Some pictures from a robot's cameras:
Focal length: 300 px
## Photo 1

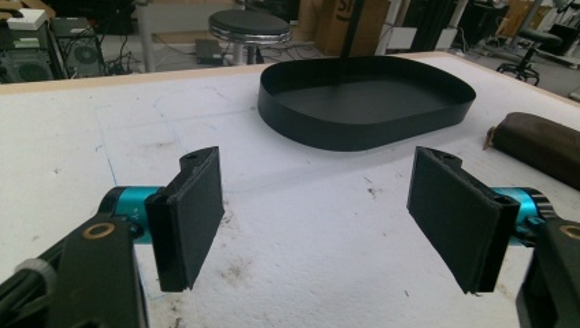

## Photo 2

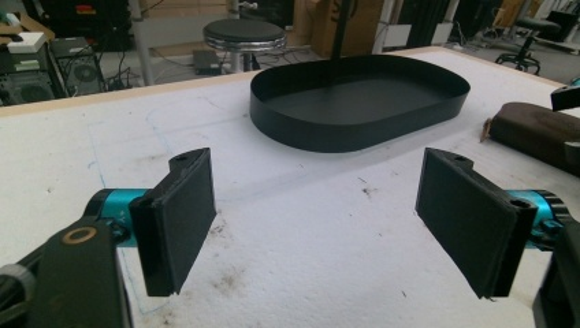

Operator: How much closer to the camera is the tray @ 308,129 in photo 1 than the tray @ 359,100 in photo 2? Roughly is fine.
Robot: 5 inches
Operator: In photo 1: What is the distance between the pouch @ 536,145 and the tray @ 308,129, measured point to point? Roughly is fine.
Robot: about 9 inches
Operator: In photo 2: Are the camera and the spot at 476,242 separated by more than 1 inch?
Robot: yes
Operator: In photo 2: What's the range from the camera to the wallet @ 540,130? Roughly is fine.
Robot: about 11 inches
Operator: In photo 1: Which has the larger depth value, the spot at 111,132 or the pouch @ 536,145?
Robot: the pouch @ 536,145
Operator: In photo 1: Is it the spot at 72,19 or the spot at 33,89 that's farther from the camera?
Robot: the spot at 72,19
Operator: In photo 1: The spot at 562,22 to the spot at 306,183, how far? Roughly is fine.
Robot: about 195 inches
